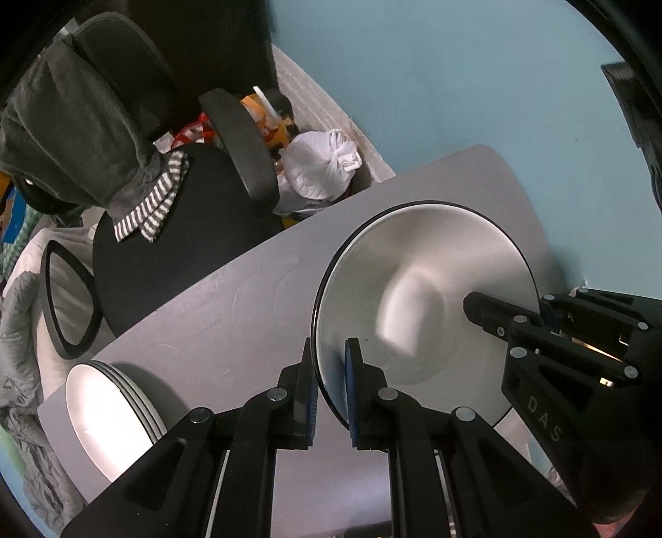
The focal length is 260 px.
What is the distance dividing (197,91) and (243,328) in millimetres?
856

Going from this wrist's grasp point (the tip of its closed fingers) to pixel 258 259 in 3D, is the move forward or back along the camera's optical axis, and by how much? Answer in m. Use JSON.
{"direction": "forward", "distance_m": 0.086}

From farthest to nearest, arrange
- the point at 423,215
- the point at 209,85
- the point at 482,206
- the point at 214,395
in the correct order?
1. the point at 209,85
2. the point at 482,206
3. the point at 214,395
4. the point at 423,215

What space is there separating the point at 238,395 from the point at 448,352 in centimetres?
17.9

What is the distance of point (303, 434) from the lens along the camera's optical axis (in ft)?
0.205

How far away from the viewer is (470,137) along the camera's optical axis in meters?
0.262

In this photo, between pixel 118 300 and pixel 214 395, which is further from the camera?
pixel 118 300

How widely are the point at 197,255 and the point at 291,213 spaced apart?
11.75 inches

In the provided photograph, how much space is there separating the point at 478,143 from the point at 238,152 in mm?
313

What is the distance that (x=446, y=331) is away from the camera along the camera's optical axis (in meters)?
0.140

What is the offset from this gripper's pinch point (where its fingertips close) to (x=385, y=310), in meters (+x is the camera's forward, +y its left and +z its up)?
(0.007, -0.031, 0.017)

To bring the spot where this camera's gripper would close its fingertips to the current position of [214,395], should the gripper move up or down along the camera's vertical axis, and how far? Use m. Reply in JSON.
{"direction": "down", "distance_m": 0.074}

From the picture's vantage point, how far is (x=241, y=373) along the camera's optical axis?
0.677 feet

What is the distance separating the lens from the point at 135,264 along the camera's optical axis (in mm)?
422

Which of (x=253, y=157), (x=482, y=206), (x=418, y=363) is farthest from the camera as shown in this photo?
(x=253, y=157)

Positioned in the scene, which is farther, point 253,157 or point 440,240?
point 253,157

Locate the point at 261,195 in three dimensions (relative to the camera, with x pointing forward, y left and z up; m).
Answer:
(0.289, 0.082, 0.101)

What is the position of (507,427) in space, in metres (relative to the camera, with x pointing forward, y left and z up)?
(0.203, -0.207, -0.172)

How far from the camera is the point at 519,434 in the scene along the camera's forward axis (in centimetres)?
20.2

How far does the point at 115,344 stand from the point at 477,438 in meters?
0.319

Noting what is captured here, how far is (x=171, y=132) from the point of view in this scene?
0.691 meters

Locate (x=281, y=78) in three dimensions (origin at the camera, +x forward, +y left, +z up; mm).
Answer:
(688, 170, 711)

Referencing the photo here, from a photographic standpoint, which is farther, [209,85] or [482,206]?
[209,85]

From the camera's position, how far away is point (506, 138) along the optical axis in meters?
0.210

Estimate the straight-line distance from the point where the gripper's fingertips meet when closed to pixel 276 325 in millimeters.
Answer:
93

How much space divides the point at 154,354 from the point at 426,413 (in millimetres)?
250

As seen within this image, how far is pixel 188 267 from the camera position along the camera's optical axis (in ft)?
1.414
